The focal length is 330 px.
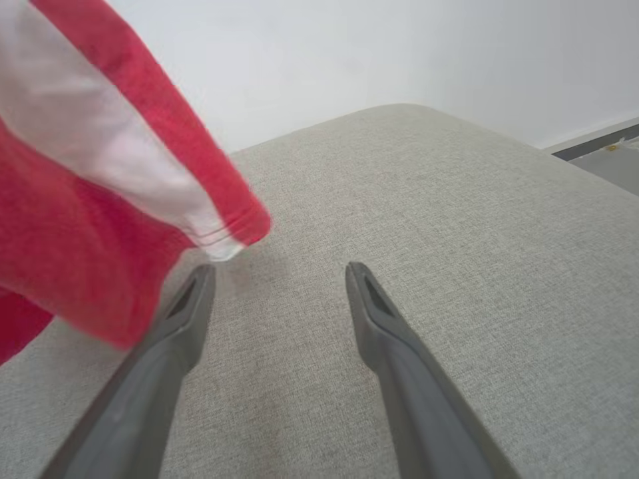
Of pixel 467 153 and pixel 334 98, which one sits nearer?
pixel 467 153

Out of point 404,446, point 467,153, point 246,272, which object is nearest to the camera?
point 404,446

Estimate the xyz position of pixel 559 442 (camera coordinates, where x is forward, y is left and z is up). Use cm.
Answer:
(12.9, -9.7, -8.2)

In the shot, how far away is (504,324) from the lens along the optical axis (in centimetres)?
17.1

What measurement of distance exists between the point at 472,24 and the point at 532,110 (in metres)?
0.238

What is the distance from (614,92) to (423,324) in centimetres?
91.4

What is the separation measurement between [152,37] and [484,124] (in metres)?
0.631

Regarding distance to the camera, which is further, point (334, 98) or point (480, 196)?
point (334, 98)

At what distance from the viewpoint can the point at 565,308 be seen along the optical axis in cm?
17.3

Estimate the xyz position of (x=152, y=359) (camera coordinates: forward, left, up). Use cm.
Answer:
(6.9, 3.8, -2.7)

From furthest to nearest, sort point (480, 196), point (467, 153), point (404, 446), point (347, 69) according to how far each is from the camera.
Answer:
point (347, 69) > point (467, 153) > point (480, 196) > point (404, 446)

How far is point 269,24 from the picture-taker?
1.692 feet

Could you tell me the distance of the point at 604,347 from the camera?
155mm

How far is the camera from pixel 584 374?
0.482 feet

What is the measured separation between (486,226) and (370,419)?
0.501ft

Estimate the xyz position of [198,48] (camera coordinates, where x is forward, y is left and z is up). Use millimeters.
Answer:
(501, 185, 291)

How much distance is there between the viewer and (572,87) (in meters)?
0.725

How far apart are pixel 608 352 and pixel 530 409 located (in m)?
0.049

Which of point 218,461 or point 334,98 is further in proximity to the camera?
point 334,98

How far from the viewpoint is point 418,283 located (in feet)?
0.649

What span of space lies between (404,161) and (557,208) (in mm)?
129

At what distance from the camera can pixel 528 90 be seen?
699mm

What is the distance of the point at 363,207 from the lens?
0.264 metres
